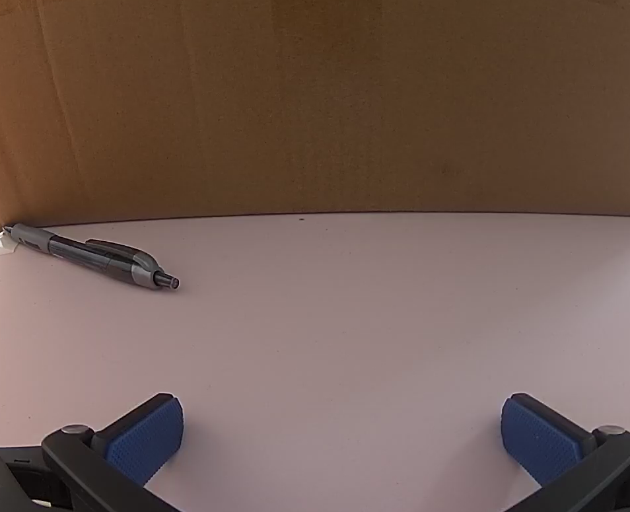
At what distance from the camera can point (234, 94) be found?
211mm

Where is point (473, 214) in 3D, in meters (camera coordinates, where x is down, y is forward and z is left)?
(-0.023, 0.247, -0.083)

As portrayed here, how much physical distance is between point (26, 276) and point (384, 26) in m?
0.22

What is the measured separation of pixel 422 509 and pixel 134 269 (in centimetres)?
15.6

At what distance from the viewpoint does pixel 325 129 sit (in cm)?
22.1

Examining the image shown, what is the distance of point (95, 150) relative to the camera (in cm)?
22.9

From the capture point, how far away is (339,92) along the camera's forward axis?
0.21 m

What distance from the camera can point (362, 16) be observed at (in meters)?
0.18

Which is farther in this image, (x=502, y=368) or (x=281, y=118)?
(x=281, y=118)

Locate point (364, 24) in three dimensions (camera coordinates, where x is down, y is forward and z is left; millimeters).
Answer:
(-97, 187, -20)

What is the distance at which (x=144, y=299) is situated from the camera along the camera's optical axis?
214 mm

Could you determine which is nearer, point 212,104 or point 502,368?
point 502,368

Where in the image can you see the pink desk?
(405, 329)

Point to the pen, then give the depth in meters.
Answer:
[94, 263], 0.221 meters

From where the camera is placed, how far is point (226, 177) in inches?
9.49

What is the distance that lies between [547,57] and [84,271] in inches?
9.76

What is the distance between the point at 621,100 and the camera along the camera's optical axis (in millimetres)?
196

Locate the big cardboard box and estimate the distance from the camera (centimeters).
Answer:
[332,70], 20.2 centimeters
